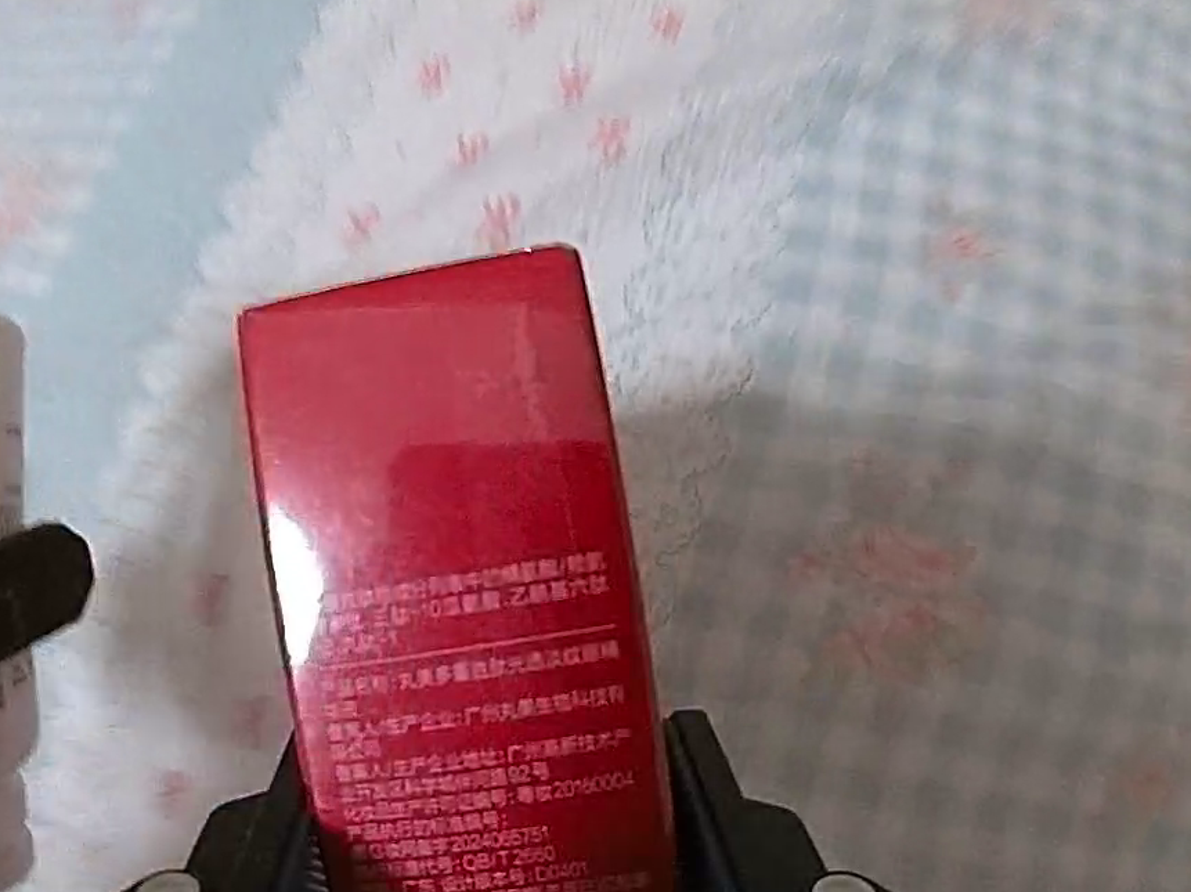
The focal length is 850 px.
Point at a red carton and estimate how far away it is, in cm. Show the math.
Location: (475, 681)
Endpoints: (293, 715), (650, 660)
Size in the image = √((650 - 293)² + (715 - 660)²) = 361 px
True size ≈ 3.8 cm
Distance from the camera = focal length · true size / size in the image = 850 · 3.8 / 361 = 8.9 cm
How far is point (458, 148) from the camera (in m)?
0.240
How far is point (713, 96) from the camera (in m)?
0.224
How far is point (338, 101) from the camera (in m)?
0.255
